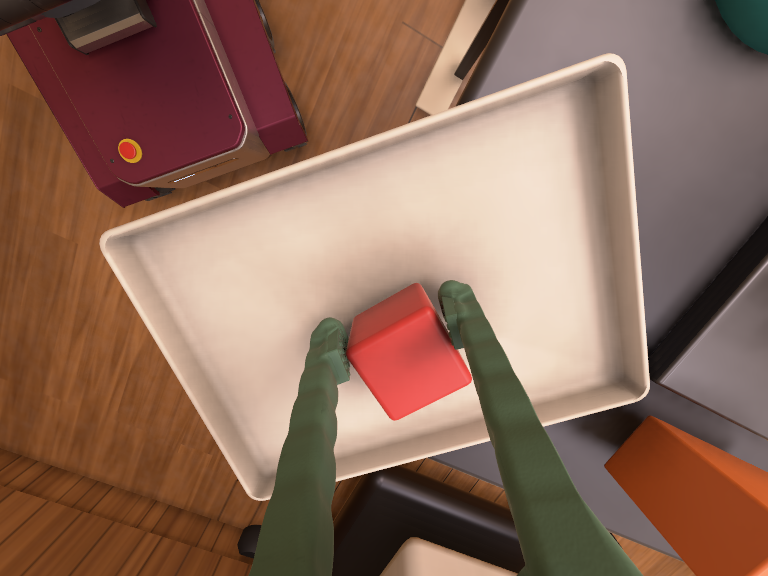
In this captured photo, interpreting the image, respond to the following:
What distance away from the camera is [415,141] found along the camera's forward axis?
163 mm

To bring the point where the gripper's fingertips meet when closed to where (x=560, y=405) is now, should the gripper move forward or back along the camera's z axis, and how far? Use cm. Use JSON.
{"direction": "forward", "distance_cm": 3.0}

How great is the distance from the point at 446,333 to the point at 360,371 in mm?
47

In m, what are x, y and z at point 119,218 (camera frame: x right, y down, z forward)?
(-0.833, -0.219, 0.929)

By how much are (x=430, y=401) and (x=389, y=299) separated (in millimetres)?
62

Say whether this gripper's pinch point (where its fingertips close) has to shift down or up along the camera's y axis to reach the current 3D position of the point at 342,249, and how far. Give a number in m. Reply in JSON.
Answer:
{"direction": "up", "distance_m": 0.042}

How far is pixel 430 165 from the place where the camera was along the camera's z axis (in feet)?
0.551

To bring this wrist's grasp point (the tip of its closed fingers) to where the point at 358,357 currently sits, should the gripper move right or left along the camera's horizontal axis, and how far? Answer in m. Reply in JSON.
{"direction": "left", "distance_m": 0.018}

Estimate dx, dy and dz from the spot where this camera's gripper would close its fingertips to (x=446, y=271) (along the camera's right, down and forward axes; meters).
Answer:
(0.034, -0.029, 0.013)

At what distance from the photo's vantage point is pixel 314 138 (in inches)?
34.34

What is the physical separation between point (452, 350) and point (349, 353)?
51mm

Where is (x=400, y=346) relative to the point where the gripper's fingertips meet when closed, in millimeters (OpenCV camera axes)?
(3, 10, -28)

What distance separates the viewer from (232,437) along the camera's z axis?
0.676 ft

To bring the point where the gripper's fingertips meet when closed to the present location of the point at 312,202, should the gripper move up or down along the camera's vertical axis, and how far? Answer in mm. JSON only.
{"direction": "up", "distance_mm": 69}

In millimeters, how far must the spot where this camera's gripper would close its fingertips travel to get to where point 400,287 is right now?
25

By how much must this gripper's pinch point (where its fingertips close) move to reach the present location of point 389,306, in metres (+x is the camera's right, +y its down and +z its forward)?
(-0.002, -0.008, -0.003)

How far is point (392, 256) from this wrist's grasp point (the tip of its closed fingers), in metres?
0.039

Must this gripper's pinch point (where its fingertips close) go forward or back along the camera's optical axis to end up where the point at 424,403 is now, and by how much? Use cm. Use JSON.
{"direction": "back", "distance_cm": 1.8}

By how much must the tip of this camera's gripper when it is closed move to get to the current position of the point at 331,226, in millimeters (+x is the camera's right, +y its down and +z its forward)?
(-37, -56, 4)

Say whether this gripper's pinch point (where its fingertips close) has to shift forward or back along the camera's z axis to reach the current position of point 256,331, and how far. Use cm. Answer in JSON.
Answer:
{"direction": "forward", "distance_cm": 2.3}
